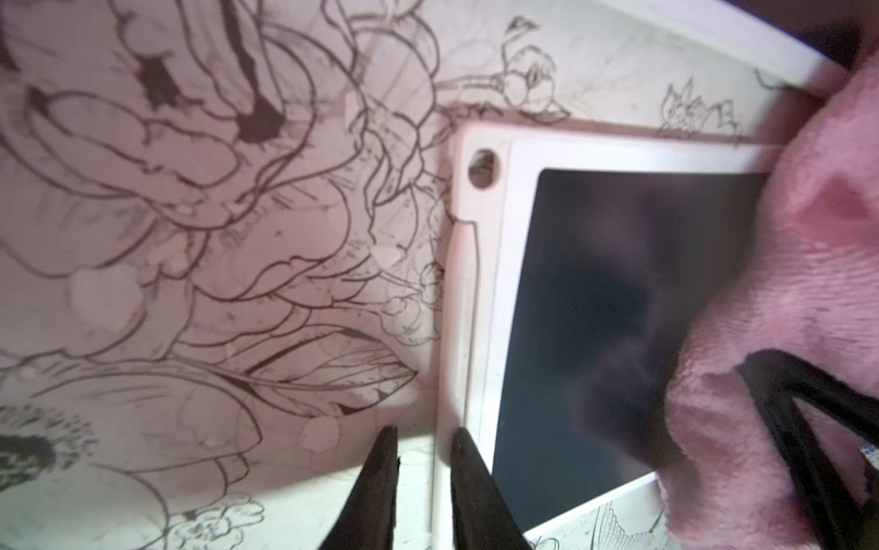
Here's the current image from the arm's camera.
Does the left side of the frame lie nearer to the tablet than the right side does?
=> no
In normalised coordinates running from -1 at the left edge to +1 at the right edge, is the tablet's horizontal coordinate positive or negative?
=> positive
